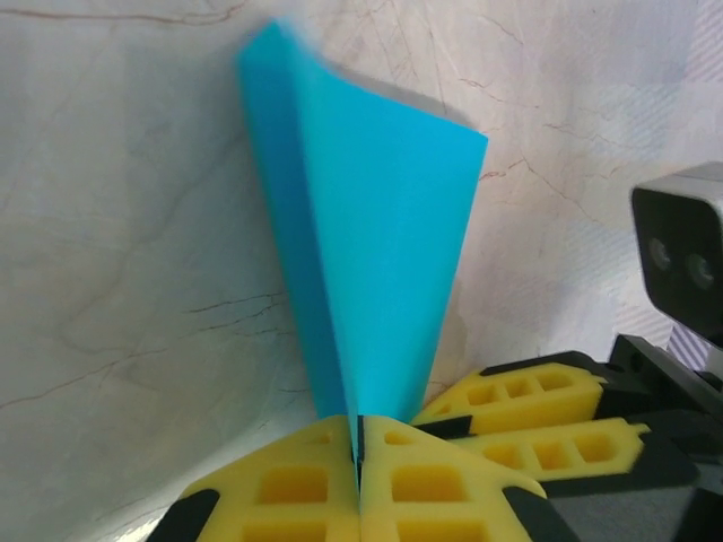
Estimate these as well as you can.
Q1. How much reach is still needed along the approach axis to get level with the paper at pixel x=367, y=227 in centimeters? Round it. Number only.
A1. 3

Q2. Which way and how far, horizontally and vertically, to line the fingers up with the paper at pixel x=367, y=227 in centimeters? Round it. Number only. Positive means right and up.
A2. [+0, +4]

